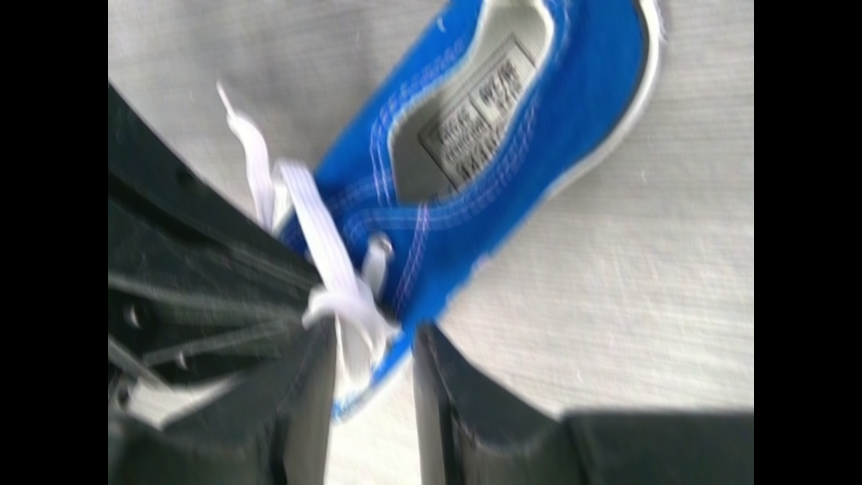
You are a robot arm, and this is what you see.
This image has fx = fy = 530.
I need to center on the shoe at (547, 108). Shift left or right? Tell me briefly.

Right for the shoe at (547, 108).

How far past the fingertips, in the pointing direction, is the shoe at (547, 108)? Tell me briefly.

About 2.1 cm, forward only.

